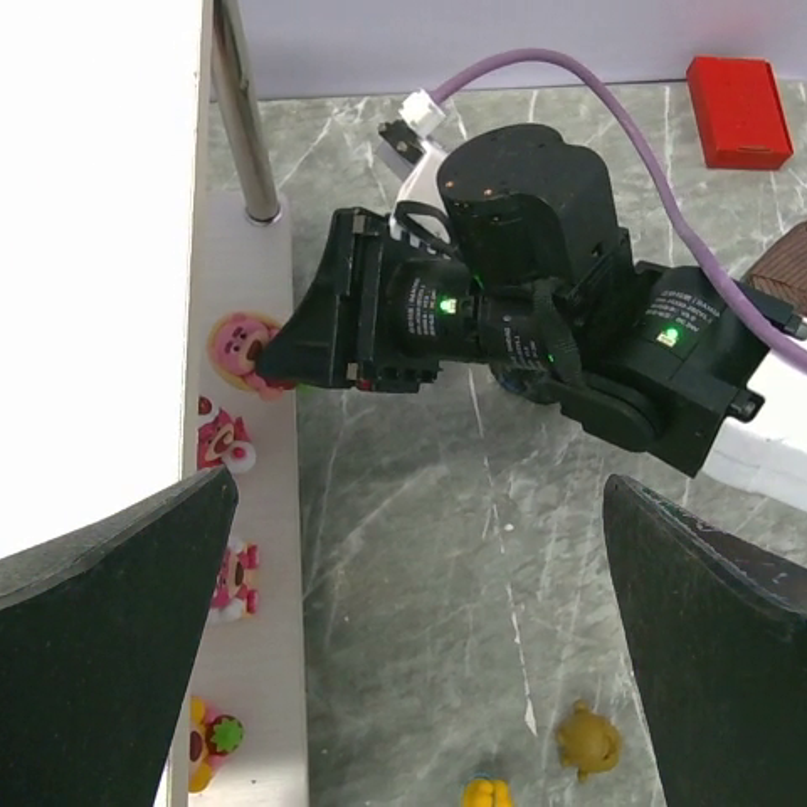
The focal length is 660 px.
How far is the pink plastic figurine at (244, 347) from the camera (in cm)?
45.9
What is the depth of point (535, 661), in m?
0.491
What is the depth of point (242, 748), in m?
0.395
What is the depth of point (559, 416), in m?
0.562
